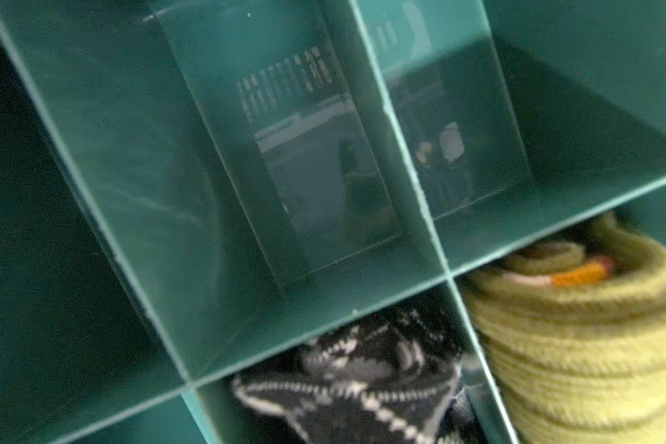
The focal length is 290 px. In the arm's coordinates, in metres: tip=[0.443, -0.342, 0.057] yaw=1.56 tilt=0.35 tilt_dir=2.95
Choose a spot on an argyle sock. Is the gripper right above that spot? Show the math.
Argyle sock: at (359, 399)
Going straight down, the gripper lands at: (368, 355)
Error right in the picture ≈ -0.005 m
Error up in the picture ≈ 0.026 m, after correcting for the viewing angle (in raw pixels, the point is below the landing spot)
Picture right, in the arm's axes = (cos(yaw), sin(yaw)) = (cos(1.56), sin(1.56)) = (0.011, 1.000)
Picture up, in the arm's axes = (-sin(yaw), cos(yaw)) = (-1.000, 0.011)
Move = error right × picture right + error up × picture up = -0.005 × (0.011, 1.000) + 0.026 × (-1.000, 0.011) = (-0.026, -0.005) m
New position = tip + move = (0.443, -0.342) + (-0.026, -0.005) = (0.417, -0.347) m
Length of the move = √((-0.026)² + (-0.005)²) = 0.026 m
Lined up (within 0.02 m)? 0.026 ≥ 0.02, so no
